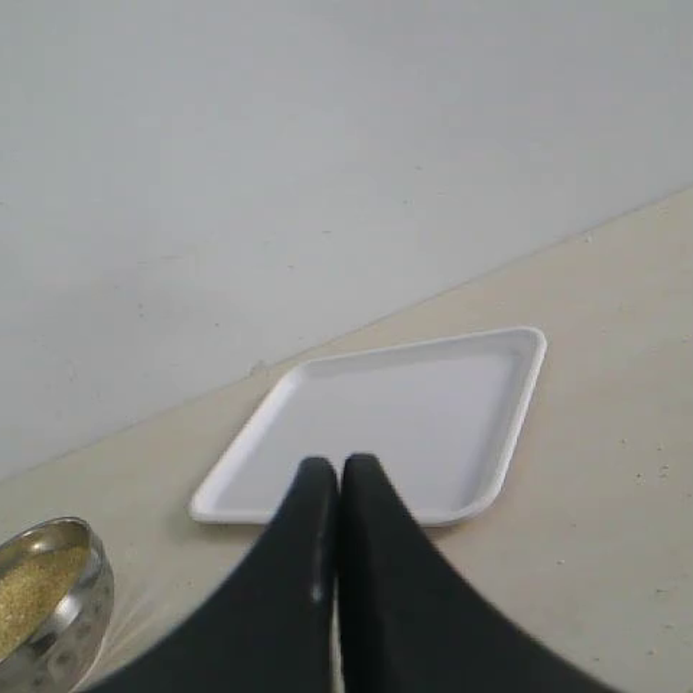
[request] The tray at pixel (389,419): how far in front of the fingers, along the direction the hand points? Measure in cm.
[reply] 37.9 cm.
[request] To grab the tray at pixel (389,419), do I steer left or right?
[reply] Right.
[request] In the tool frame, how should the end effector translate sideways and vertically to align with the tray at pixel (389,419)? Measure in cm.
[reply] Right by 4.1 cm, down by 19.1 cm.
